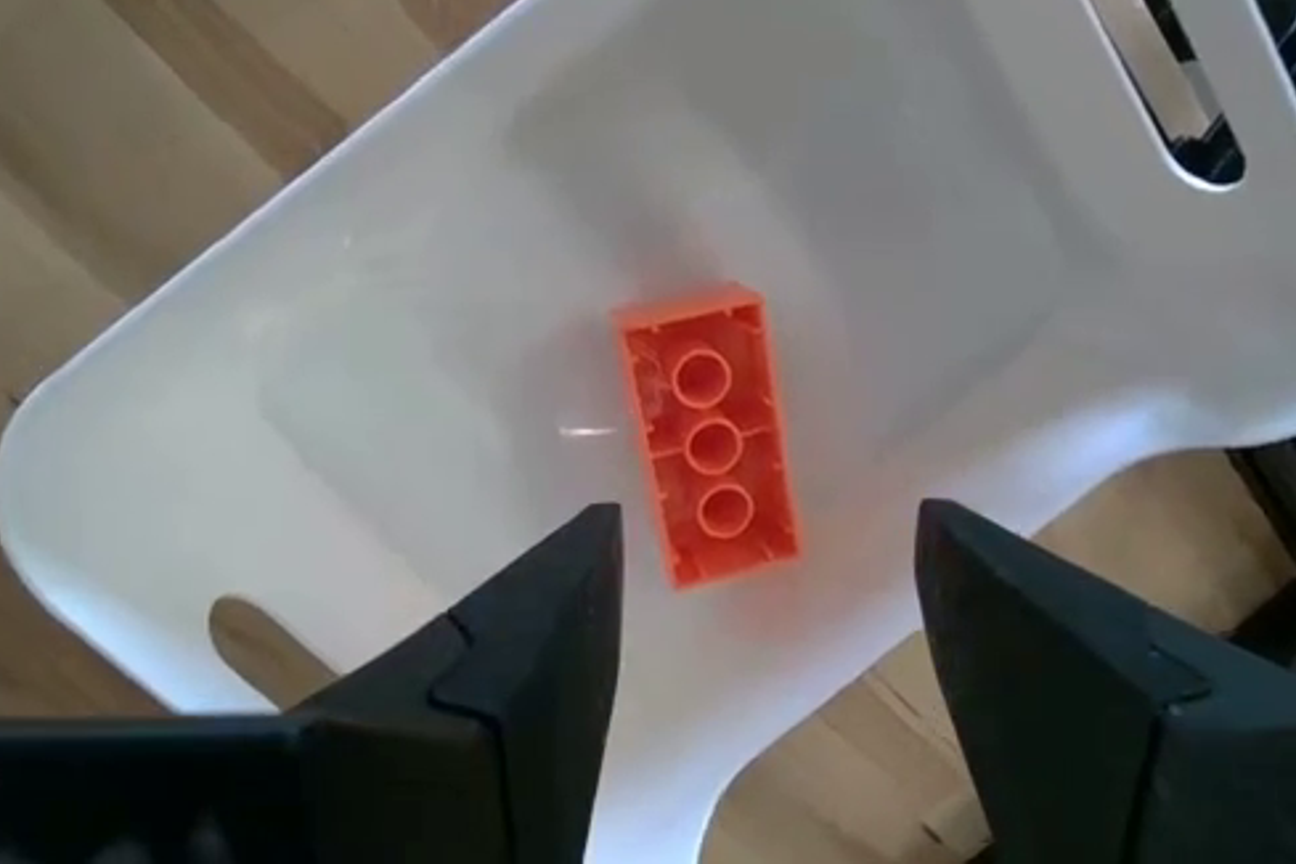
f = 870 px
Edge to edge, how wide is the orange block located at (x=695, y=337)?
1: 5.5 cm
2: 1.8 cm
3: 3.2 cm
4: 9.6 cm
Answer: 3: 3.2 cm
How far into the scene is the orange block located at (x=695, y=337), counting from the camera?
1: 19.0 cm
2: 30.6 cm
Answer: 1: 19.0 cm
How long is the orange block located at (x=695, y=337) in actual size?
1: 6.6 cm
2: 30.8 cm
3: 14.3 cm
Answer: 1: 6.6 cm
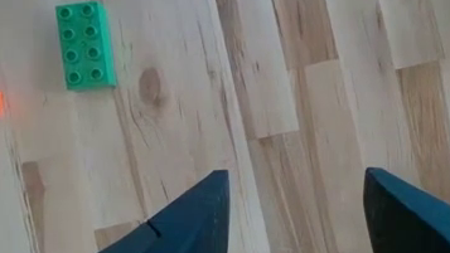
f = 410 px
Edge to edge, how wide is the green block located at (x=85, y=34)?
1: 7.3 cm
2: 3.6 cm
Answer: 2: 3.6 cm
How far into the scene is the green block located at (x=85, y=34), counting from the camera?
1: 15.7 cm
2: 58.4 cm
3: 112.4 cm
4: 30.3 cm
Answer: 4: 30.3 cm
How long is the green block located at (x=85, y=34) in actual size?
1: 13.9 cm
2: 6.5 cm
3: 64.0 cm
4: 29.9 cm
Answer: 2: 6.5 cm
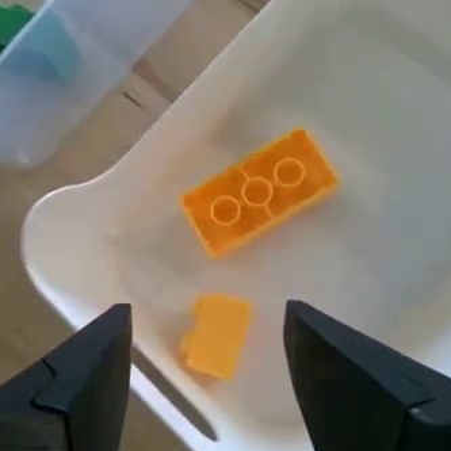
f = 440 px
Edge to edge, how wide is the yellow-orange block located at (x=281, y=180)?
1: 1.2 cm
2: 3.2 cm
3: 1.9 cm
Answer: 2: 3.2 cm
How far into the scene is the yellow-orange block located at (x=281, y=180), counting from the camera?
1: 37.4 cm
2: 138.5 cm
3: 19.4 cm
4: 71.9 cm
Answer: 3: 19.4 cm
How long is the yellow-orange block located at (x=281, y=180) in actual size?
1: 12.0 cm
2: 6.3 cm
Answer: 2: 6.3 cm
